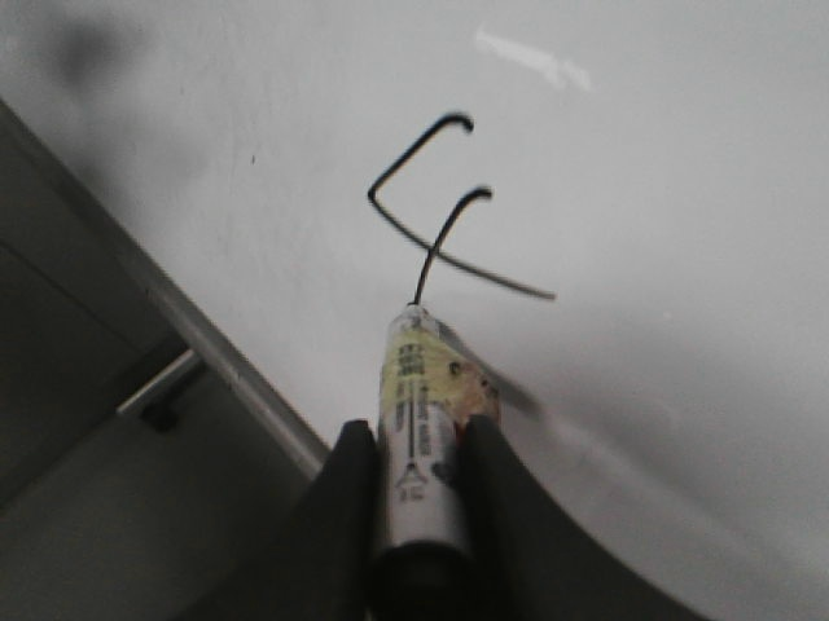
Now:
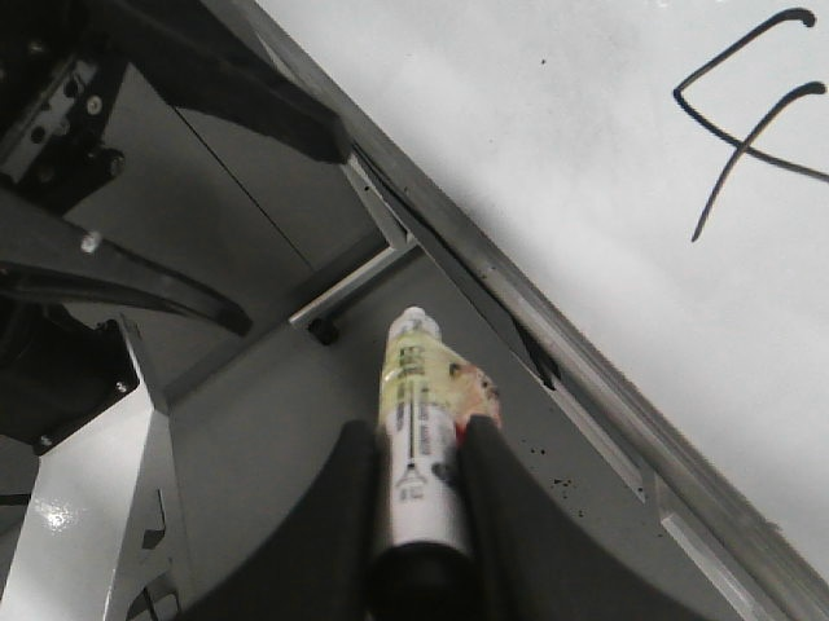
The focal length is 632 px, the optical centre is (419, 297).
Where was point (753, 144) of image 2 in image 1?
[441, 248]
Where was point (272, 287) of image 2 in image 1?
[92, 377]
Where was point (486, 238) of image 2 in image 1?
[231, 345]
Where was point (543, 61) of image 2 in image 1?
[253, 160]
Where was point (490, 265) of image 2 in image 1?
[237, 375]
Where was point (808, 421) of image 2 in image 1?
hidden
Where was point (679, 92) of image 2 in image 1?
[373, 194]
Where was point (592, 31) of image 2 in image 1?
[290, 128]
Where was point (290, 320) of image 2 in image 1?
[119, 409]
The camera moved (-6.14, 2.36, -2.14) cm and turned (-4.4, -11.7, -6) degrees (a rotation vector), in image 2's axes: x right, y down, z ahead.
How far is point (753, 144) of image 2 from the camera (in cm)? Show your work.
Same point in image 1: (441, 248)
Lens distortion: small
Corrected for the turn = (441, 248) rotated by (4.4, 11.7, 6) degrees = (582, 206)
Shift in x = 582 - 753 = -171 px
Pixels from centre = 582 - 419 = 163 px
Depth = (focal length * move right - pixels from centre * move ahead) / shift = (632 * (-6.14) - 163 * (-2.14)) / (-171) = (-3880.48 - (-348.82)) / (-171) = -3531.66 / (-171) = 20.7 cm
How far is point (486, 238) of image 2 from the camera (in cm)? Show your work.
Same point in image 1: (231, 345)
Lens distortion: small
Corrected for the turn = (231, 345) rotated by (4.4, 11.7, 6) degrees = (364, 283)
Shift in x = 364 - 486 = -122 px
Pixels from centre = 364 - 419 = -55 px
Depth = (focal length * move right - pixels from centre * move ahead) / shift = (632 * (-6.14) - (-55) * (-2.14)) / (-122) = (-3880.48 - 117.7) / (-122) = -3998.18 / (-122) = 32.8 cm
